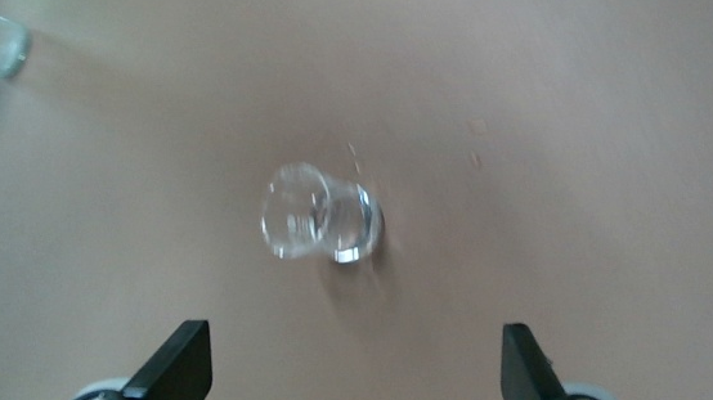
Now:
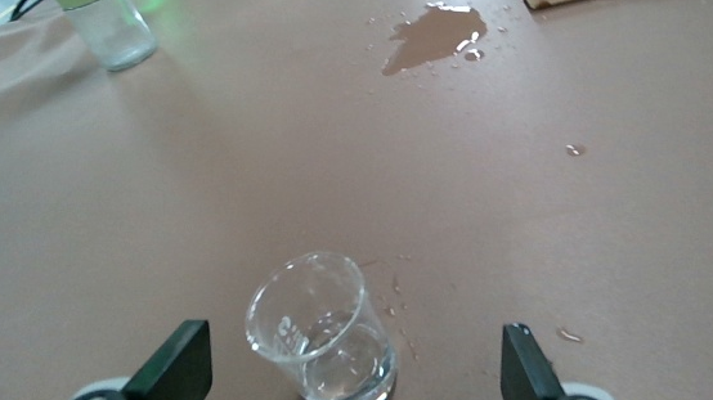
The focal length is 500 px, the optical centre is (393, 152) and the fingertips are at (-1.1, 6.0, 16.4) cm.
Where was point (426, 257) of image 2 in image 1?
[362, 117]
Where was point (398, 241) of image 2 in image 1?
[336, 114]
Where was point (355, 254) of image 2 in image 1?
[311, 141]
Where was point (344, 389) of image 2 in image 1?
[352, 236]
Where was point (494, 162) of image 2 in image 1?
[378, 9]
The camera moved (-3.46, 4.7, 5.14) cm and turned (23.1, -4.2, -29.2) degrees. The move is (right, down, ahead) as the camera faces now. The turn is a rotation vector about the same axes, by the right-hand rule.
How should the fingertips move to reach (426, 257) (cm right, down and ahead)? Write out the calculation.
Match in image 1: (362, 117)
Lens distortion: small
Corrected for the turn = (362, 117) rotated by (-23.1, 4.2, 29.2) degrees = (366, 314)
Shift in x = 366 - 426 = -60 px
Pixels from centre = 366 - 393 = -27 px
Depth = (focal length * move right - pixels from centre * move ahead) / shift = (500 * (-3.46) - (-27) * 5.14) / (-60) = (-1730 - (-138.78)) / (-60) = -1591.22 / (-60) = 26.5 cm
Right of the camera = (x - centre x) * depth / focal length = (426 - 393) * 26.5 / 500 = 1.7 cm
Down from the camera = (y - centre y) * depth / focal length = (257 - 152) * 26.5 / 500 = 5.6 cm
Offset = (right, down, depth) - fingertips = (1.7, 5.6, 26.5) - (-1.1, 6.0, 16.4) = (2.8, -0.4, 10.1) cm
Would closing now pinch that exact spot? no
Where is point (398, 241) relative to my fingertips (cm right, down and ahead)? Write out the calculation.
Match in image 1: (336, 114)
Lens distortion: small
Corrected for the turn = (336, 114) rotated by (-23.1, 4.2, 29.2) degrees = (345, 297)
Shift in y = 297 - 241 = 56 px
Pixels from centre = 297 - 152 = 145 px
Depth = (focal length * move down - pixels from centre * move ahead) / shift = (500 * 4.7 - 145 * 5.14) / 56 = (2350 - 745.3) / 56 = 1604.7 / 56 = 28.7 cm
Right of the camera = (x - centre x) * depth / focal length = (398 - 393) * 28.7 / 500 = 0.3 cm
Down from the camera = (y - centre y) * depth / focal length = (241 - 152) * 28.7 / 500 = 5.1 cm
Offset = (right, down, depth) - fingertips = (0.3, 5.1, 28.7) - (-1.1, 6.0, 16.4) = (1.4, -0.9, 12.3) cm
Would closing now pinch that exact spot? no
